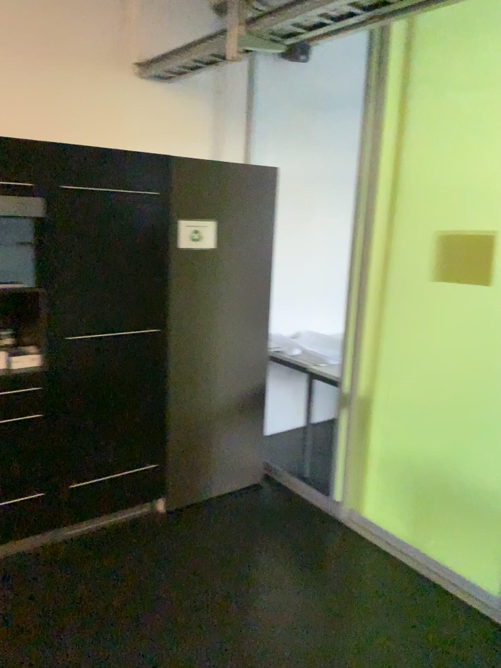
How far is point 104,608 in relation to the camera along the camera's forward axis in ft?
7.45

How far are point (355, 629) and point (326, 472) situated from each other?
1480mm

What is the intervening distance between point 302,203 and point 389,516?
2.27 meters

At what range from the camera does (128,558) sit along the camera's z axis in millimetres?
2600

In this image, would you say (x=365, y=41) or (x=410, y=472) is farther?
(x=365, y=41)

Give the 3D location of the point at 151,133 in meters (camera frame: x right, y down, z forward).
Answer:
(-0.57, -1.12, 3.21)

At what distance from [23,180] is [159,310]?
34.4 inches

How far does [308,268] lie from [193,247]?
1.55 m

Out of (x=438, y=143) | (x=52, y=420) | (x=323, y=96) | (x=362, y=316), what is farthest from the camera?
(x=323, y=96)

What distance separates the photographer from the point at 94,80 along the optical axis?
296cm

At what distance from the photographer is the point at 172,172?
106 inches

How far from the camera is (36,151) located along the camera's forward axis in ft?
7.58

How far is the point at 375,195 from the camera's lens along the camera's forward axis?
2676mm

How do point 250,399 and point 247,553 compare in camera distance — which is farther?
point 250,399

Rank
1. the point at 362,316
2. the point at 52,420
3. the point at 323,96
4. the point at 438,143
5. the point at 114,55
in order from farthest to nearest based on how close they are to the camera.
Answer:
the point at 323,96 → the point at 114,55 → the point at 362,316 → the point at 52,420 → the point at 438,143

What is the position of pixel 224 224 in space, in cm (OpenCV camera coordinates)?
(-13, -54, 294)

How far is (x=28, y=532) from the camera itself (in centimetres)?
267

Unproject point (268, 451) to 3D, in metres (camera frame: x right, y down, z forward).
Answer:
(0.14, 0.93, 4.13)

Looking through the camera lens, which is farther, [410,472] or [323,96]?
[323,96]

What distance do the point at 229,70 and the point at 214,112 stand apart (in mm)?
278

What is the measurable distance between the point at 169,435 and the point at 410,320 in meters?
1.39

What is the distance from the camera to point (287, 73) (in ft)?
12.3

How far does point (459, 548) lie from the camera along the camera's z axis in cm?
247
